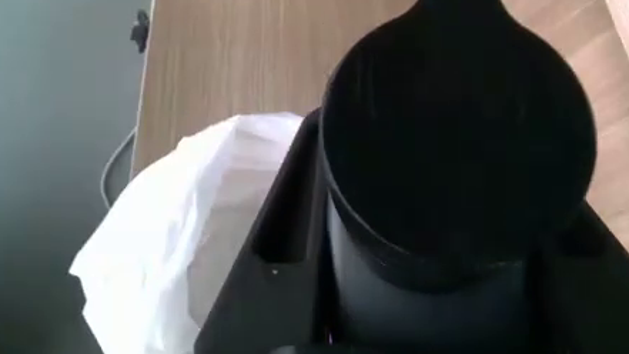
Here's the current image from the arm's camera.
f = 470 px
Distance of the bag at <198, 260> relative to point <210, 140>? Approximately 7.5 centimeters.
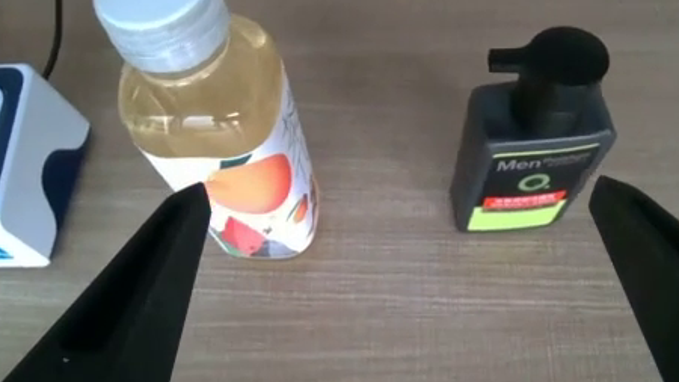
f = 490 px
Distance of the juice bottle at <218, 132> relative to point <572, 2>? Approximately 31.8 centimeters.
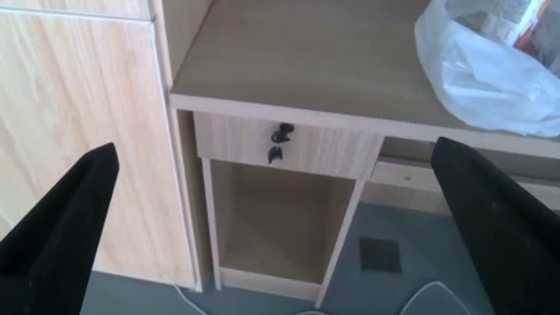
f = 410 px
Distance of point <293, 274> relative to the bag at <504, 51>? Approximately 66.8 centimeters.
